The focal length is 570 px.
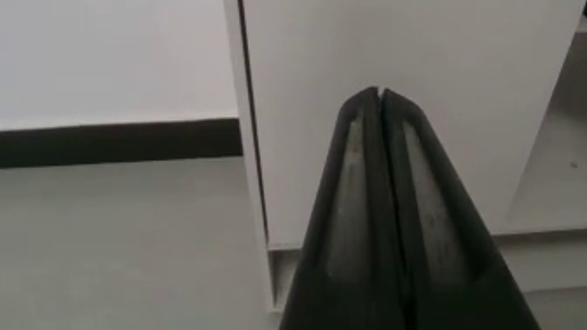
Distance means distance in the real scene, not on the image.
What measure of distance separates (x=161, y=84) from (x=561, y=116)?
559 millimetres

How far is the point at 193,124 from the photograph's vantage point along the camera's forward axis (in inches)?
34.39

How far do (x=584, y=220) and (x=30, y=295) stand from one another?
0.705 meters

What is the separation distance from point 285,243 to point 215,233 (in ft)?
0.822

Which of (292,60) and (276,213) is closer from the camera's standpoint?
(292,60)

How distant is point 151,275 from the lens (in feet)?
2.614

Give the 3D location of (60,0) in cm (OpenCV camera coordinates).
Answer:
(-28.9, -20.5, 72.4)

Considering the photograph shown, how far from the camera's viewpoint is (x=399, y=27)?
1.370 ft

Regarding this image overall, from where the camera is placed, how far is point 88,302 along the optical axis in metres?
0.776

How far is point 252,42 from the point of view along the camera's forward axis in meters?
0.413

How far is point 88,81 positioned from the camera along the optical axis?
0.815m

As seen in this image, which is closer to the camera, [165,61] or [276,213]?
[276,213]

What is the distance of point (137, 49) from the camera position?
78.2 centimetres

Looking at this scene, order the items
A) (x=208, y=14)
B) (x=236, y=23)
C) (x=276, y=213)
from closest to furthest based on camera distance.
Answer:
(x=236, y=23), (x=276, y=213), (x=208, y=14)

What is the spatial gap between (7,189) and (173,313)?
338 mm

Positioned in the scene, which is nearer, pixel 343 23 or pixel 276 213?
pixel 343 23

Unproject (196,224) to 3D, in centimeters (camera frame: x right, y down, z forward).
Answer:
(-13.7, 8.4, 84.1)

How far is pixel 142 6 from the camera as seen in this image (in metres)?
0.734

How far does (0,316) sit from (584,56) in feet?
2.889

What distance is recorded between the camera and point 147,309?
0.767 meters

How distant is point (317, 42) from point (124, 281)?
50.7cm

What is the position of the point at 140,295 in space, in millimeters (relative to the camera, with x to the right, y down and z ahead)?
(-199, 171, 780)

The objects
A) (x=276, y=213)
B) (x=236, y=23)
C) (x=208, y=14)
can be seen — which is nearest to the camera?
(x=236, y=23)
